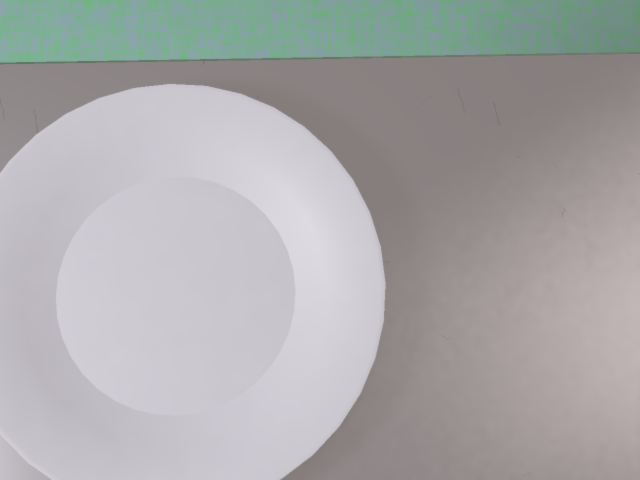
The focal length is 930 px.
1. Which sits further from the lens, the surface at x=554, y=2 or the surface at x=51, y=179?
A: the surface at x=51, y=179
B: the surface at x=554, y=2
B
2. From where this photo was taken, how far away is the plate located at x=181, y=290?
A: 2.649 meters
B: 0.579 meters
C: 0.271 meters
D: 1.239 meters
B
3. Given 0.3 meters, is the surface at x=364, y=322 nearer the camera than that?
A: No
B: Yes
A
4. From this vantage point, how far off is the surface at x=167, y=465?
A: 0.385 meters
B: 0.552 meters
B
5. How far away from the viewer does the surface at x=143, y=131 sit?
A: 0.586 meters
B: 0.887 meters
C: 0.388 meters
A
6. Estimate the camera's range to the surface at x=182, y=470.
A: 0.338 meters
B: 0.550 meters
B
7. Next, the distance between the plate located at x=181, y=290 and the surface at x=554, y=2.
A: 1.896 meters
B: 2.931 meters
C: 1.227 meters
C
